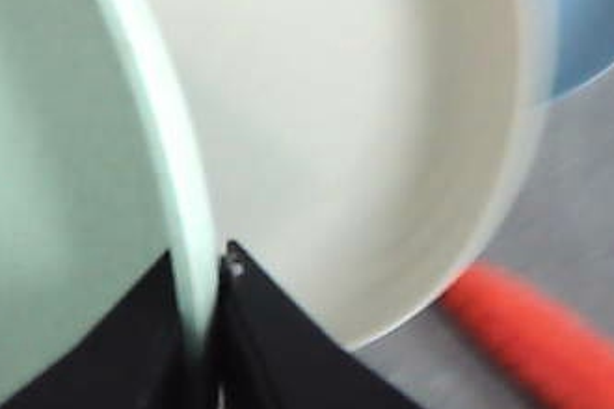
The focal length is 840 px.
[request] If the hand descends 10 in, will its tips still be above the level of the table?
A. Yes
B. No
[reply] B
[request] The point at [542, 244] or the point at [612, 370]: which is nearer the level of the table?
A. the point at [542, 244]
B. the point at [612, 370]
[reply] A
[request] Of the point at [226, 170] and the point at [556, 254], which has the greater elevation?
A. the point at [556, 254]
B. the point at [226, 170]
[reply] B
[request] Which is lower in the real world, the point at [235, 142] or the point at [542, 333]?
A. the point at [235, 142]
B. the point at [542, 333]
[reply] B
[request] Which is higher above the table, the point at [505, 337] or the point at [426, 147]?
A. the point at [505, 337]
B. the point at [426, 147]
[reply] B
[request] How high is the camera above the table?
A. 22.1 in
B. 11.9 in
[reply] B
